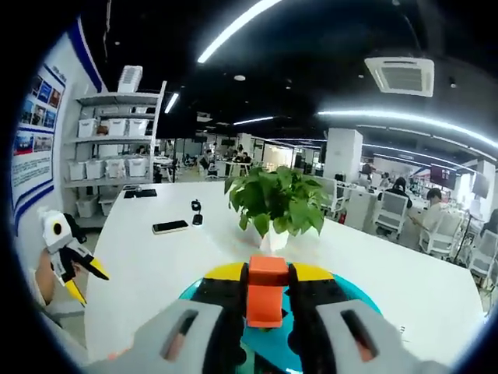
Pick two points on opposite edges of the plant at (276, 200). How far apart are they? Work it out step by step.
True size ≈ 19.0 cm
Opposite edges: (275, 172), (278, 233)
Size in the image = √((278 - 275)² + (233 - 172)²) = 61 px
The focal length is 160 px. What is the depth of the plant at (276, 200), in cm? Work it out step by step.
Distance = focal length · true size / size in the image = 160 · 19.0 / 61 = 49.8 cm
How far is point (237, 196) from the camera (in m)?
0.55
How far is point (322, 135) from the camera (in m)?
5.58
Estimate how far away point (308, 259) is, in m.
0.54
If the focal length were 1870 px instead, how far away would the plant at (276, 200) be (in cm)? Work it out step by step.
Distance = focal length · true size / size in the image = 1870 · 19.0 / 61 = 582.5 cm
